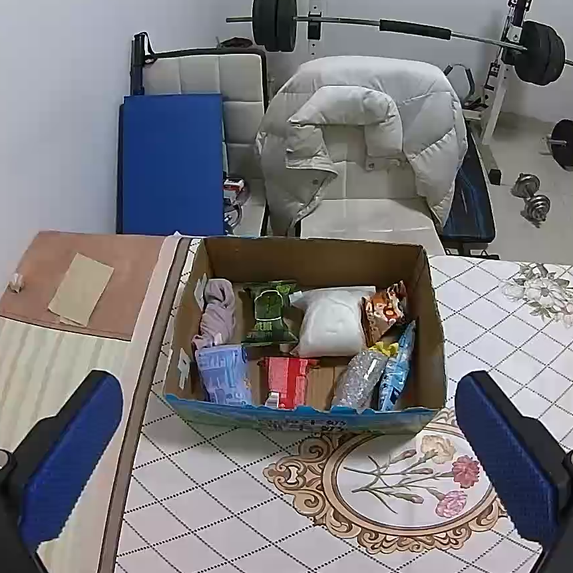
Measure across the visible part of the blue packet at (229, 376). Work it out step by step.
Real span ≈ 6.1 cm
Opposite edges: (201, 380), (248, 374)
Span in pixels = sqrt((248 - 201)^2 + (380 - 374)^2) = 47 px
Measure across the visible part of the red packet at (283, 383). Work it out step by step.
Real span ≈ 5.4 cm
Opposite edges: (265, 383), (307, 383)
Span in pixels = 307 - 265 = 42 px
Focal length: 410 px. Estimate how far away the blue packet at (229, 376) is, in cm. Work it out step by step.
Depth = focal length * real span / span in pixels = 410 * 6.1 / 47 = 53.2 cm
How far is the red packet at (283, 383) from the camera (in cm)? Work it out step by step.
Depth = focal length * real span / span in pixels = 410 * 5.4 / 42 = 52.7 cm
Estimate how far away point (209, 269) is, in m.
0.615
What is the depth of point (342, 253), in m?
0.585
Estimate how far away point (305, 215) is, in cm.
114.5
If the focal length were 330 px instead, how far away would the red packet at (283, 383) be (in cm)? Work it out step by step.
Depth = focal length * real span / span in pixels = 330 * 5.4 / 42 = 42.4 cm
